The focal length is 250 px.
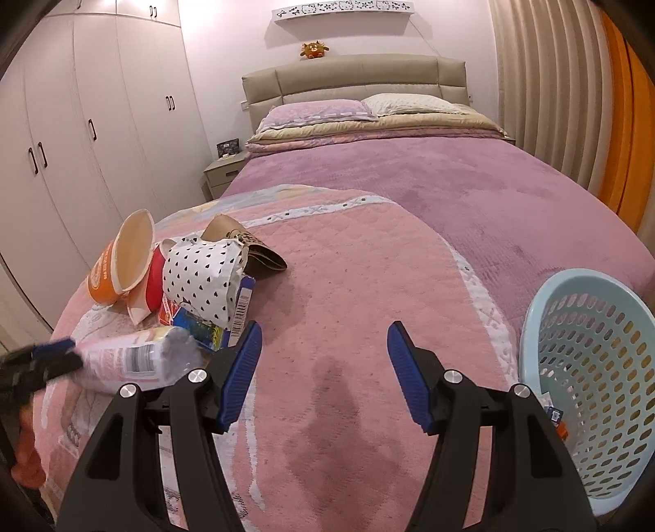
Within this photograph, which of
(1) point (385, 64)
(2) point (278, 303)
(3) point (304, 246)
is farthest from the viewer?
(1) point (385, 64)

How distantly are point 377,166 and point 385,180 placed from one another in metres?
0.161

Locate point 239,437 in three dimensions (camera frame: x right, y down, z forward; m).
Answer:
(-0.054, 0.107, 0.123)

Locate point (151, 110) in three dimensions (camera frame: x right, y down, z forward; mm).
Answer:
(-1170, -1033, 1128)

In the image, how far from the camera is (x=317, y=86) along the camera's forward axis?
5.220 feet

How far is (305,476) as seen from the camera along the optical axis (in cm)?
10.3

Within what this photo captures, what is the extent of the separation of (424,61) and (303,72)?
3.263 ft

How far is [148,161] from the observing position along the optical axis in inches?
46.86

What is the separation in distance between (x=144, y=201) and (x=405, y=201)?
1.411 metres

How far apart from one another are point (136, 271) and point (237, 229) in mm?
109

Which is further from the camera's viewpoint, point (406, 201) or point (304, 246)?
point (406, 201)

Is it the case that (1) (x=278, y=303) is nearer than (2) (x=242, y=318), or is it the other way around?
(2) (x=242, y=318)

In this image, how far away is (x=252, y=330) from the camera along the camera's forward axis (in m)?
0.109

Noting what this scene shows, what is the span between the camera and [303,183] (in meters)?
0.906

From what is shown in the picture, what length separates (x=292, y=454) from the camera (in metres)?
0.114

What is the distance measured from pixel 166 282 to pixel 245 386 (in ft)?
0.437

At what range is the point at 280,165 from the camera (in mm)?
1135

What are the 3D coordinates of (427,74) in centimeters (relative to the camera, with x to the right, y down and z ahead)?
(82.0, -156.4, 150.0)

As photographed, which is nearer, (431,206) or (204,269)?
(204,269)

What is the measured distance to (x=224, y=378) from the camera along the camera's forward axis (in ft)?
0.247

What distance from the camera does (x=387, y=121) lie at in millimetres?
1292

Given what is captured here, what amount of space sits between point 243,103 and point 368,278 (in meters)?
2.267

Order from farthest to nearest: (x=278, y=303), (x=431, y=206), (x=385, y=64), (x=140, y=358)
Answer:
(x=385, y=64) → (x=431, y=206) → (x=278, y=303) → (x=140, y=358)
